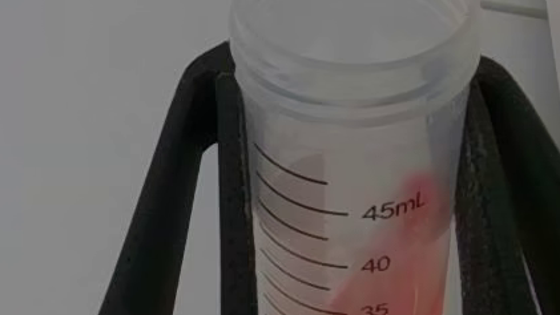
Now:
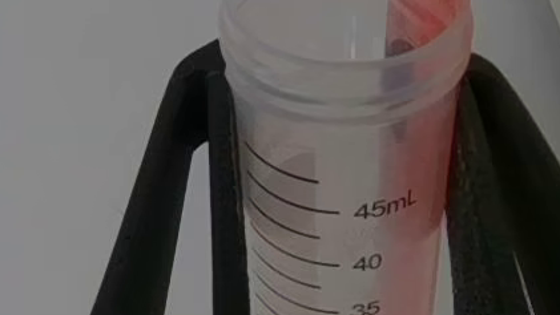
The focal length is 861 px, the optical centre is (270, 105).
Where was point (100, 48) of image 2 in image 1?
[139, 73]
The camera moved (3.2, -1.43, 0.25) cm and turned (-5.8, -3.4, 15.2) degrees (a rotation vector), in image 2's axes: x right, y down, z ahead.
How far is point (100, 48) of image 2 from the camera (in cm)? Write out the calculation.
Same point in image 1: (139, 73)
Lens distortion: small
Corrected for the turn = (139, 73) rotated by (5.8, 3.4, -15.2) degrees = (174, 16)
Disparity in x = 174 - 100 = 74 px
Pixels from centre = 174 - 270 = -96 px
Depth = (focal length * move right - pixels from centre * move ahead) / disparity = (861 * 3.2 - (-96) * 0.25) / 74 = (2755.2 - (-24)) / 74 = 2779.2 / 74 = 37.6 cm
